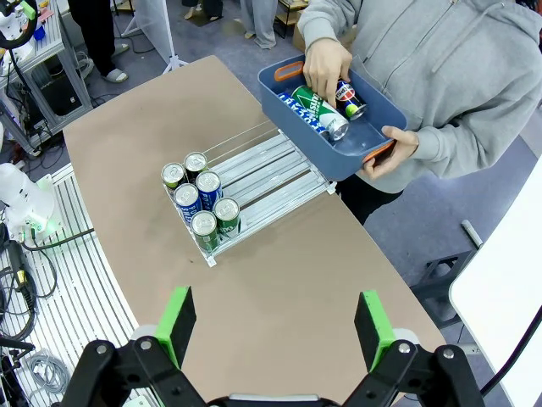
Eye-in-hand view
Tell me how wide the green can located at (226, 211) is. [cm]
4.6
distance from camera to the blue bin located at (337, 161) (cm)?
54.3
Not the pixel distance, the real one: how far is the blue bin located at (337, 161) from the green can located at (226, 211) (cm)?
23.6
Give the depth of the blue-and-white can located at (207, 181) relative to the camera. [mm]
626
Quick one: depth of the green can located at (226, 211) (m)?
0.603
